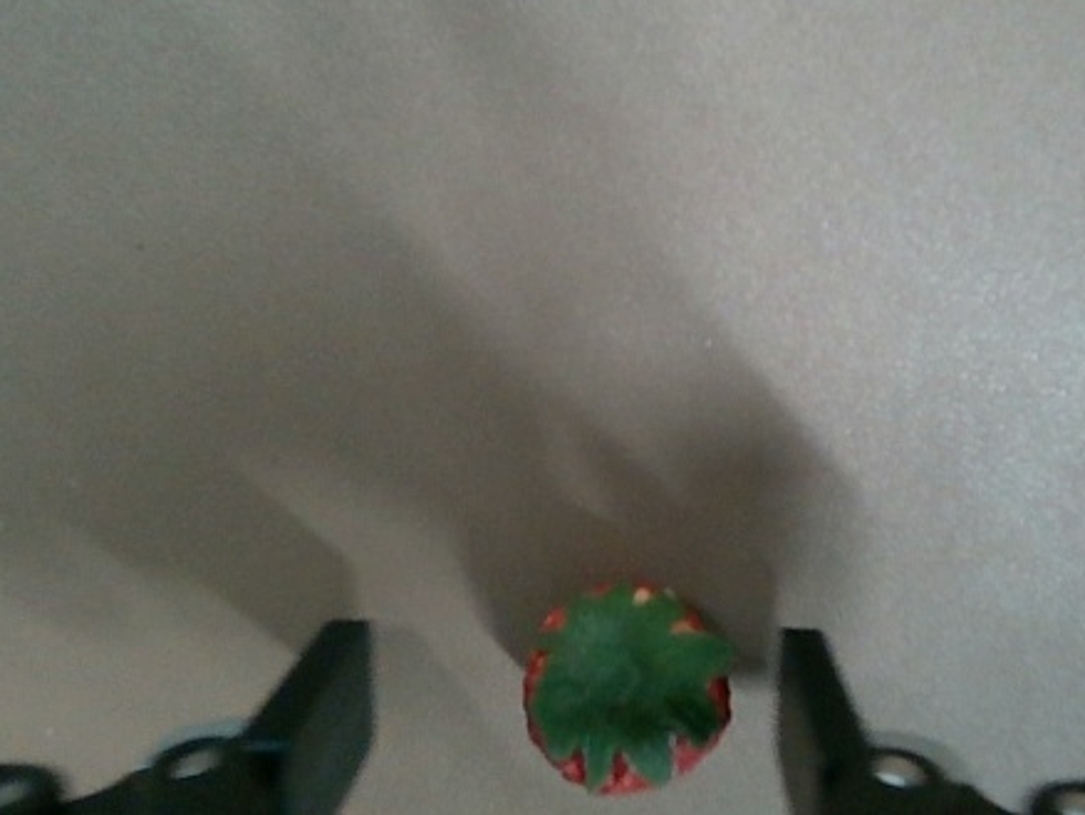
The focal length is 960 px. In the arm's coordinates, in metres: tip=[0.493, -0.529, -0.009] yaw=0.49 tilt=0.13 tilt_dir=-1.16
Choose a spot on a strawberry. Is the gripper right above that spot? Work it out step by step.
Strawberry: pixel (627, 687)
Where the gripper would land: (574, 703)
Offset right in the image ≈ 0.010 m
Offset up in the image ≈ 0.010 m
Image right, in the arm's axes = (cos(yaw), sin(yaw)) = (cos(0.49), sin(0.49)) = (0.882, 0.471)
Image up, in the arm's axes = (-sin(yaw), cos(yaw)) = (-0.471, 0.882)
Move = offset right × image right + offset up × image up = 0.010 × (0.882, 0.471) + 0.010 × (-0.471, 0.882) = (0.004, 0.014) m
Goal = tip + move = (0.493, -0.529) + (0.004, 0.014) = (0.497, -0.515) m
Length of the move = √(0.004² + 0.014²) = 0.015 m
Lined up (within 0.02 m)? 0.015 < 0.02, so yes
